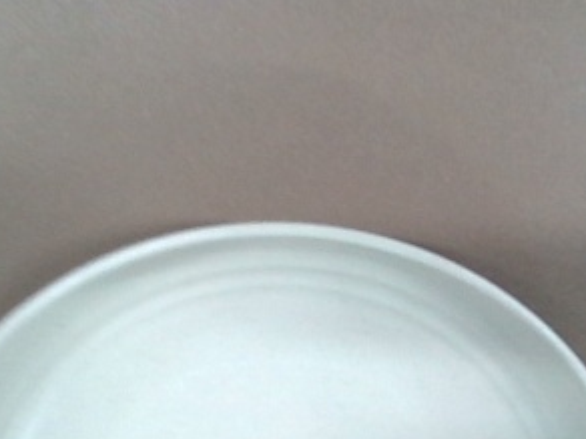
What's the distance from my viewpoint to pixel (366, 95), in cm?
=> About 20.1 cm from the camera.
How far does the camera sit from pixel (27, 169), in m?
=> Its depth is about 0.205 m.
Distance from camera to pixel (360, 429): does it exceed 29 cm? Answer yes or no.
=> No
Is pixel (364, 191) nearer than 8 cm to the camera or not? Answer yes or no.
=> No
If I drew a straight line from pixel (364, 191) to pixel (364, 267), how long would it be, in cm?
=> I get 2.4 cm.
